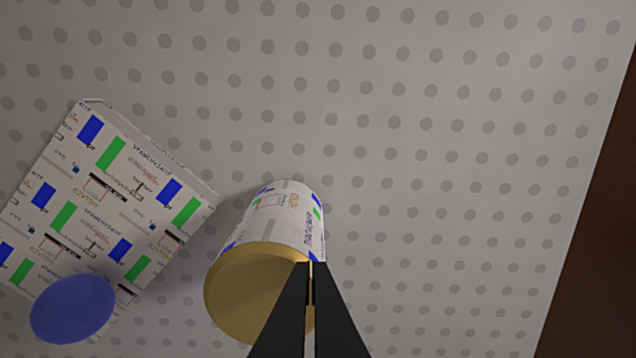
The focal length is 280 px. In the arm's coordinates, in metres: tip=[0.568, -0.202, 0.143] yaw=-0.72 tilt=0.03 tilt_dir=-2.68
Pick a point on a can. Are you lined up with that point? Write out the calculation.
Can: pixel (264, 259)
Going straight down, the gripper lands at: (313, 186)
Gap right in the image ≈ -0.023 m
Gap up in the image ≈ 0.000 m
Image right, in the arm's axes = (cos(yaw), sin(yaw)) = (cos(-0.72), sin(-0.72)) = (0.752, -0.659)
Image up, in the arm's axes = (-sin(yaw), cos(yaw)) = (0.659, 0.752)
Move = gap right × image right + gap up × image up = -0.023 × (0.752, -0.659) + 0.000 × (0.659, 0.752) = (-0.017, 0.015) m
New position = tip + move = (0.568, -0.202) + (-0.017, 0.015) = (0.551, -0.187) m
Length of the move = √((-0.017)² + 0.015²) = 0.023 m
Lined up (within 0.02 m)? 0.023 ≥ 0.02, so no
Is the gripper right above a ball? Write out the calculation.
Ball: pixel (73, 308)
Going straight down, the gripper lands at: (313, 186)
Gap right in the image ≈ -0.179 m
Gap up in the image ≈ -0.078 m
Image right, in the arm's axes = (cos(yaw), sin(yaw)) = (cos(-0.72), sin(-0.72)) = (0.752, -0.659)
Image up, in the arm's axes = (-sin(yaw), cos(yaw)) = (0.659, 0.752)
Move = gap right × image right + gap up × image up = -0.179 × (0.752, -0.659) + (-0.078) × (0.659, 0.752) = (-0.186, 0.059) m
New position = tip + move = (0.568, -0.202) + (-0.186, 0.059) = (0.382, -0.143) m
Length of the move = √((-0.186)² + 0.059²) = 0.195 m
Lined up (within 0.02 m)? 0.195 ≥ 0.02, so no
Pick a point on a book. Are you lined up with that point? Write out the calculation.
Book: pixel (100, 209)
Going straight down, the gripper lands at: (313, 186)
Gap right in the image ≈ -0.179 m
Gap up in the image ≈ -0.016 m
Image right, in the arm's axes = (cos(yaw), sin(yaw)) = (cos(-0.72), sin(-0.72)) = (0.752, -0.659)
Image up, in the arm's axes = (-sin(yaw), cos(yaw)) = (0.659, 0.752)
Move = gap right × image right + gap up × image up = -0.179 × (0.752, -0.659) + (-0.016) × (0.659, 0.752) = (-0.145, 0.106) m
New position = tip + move = (0.568, -0.202) + (-0.145, 0.106) = (0.423, -0.096) m
Length of the move = √((-0.145)² + 0.106²) = 0.180 m
Lined up (within 0.02 m)? 0.180 ≥ 0.02, so no
